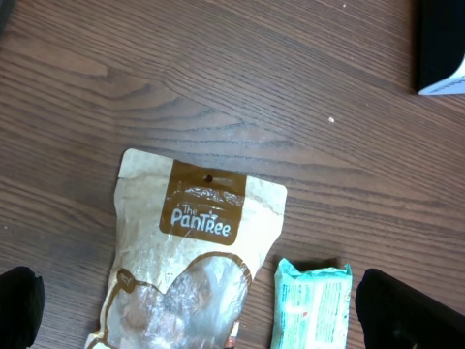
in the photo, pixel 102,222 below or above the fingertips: above
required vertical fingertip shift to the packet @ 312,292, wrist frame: 152 mm down
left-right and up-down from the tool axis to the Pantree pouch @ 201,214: 10 mm right / 77 mm down
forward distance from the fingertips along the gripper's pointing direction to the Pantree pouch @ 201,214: 157 mm
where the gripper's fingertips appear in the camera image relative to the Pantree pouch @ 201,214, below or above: below
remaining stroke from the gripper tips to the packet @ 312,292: 142 mm
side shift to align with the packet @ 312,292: 113 mm right
